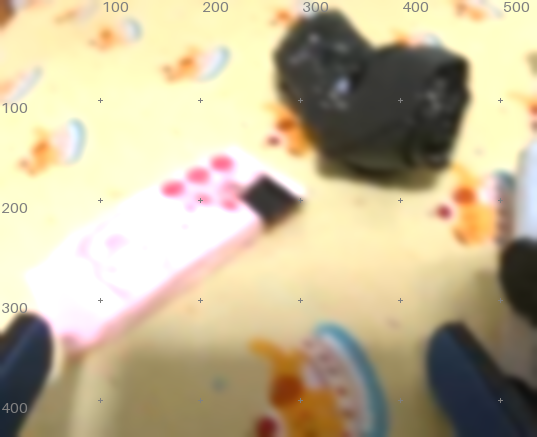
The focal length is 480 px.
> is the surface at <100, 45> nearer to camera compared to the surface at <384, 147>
no
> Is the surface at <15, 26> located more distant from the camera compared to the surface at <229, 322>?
yes
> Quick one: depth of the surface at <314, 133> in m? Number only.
0.17
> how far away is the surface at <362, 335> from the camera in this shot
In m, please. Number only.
0.13
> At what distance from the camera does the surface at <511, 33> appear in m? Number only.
0.24
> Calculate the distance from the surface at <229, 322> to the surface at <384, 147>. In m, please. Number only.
0.07
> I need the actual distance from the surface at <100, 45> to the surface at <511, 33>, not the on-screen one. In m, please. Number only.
0.26
